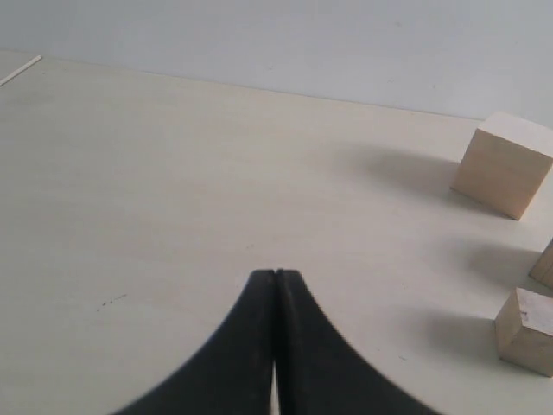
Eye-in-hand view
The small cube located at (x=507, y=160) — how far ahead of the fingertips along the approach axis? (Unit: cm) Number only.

32.4

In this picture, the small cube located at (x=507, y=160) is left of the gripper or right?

right

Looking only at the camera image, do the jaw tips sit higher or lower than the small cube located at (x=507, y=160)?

lower

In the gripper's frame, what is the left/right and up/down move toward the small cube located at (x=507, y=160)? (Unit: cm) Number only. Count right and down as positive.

[23.8, 5.6]

